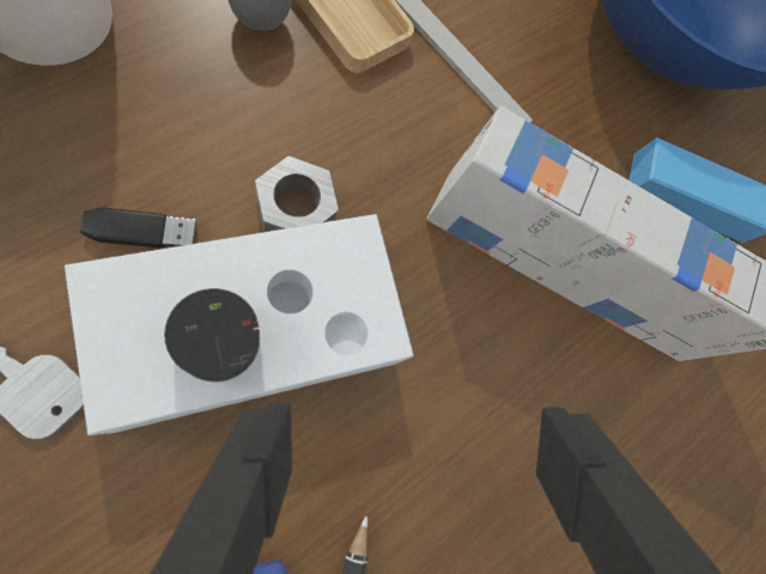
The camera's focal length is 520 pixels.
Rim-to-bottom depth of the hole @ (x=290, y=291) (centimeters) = 1.9
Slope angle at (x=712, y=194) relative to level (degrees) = 0
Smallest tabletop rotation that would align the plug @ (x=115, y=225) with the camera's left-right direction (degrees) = 2
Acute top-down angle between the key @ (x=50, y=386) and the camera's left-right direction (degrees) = 42
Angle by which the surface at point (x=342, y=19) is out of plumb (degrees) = 90
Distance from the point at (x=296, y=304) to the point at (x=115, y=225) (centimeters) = 8.0
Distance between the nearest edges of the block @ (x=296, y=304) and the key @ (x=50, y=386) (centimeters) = 0.6
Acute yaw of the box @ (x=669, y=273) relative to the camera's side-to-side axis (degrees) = 26
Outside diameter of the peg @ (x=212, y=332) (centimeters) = 3.0
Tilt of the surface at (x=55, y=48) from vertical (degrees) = 6
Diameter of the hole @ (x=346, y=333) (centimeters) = 1.7
